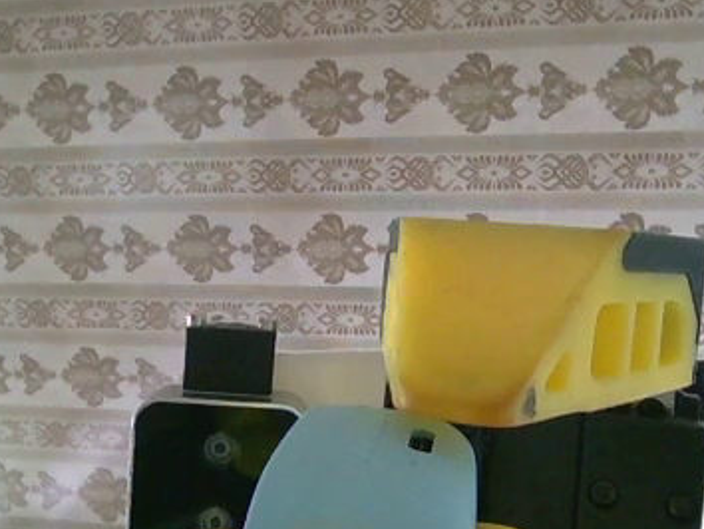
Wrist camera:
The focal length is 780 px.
- the surface at [56, 372] depth estimate: 836 millimetres.
- depth of the surface at [611, 179]: 686 millimetres.
- depth of the surface at [189, 36]: 726 millimetres.
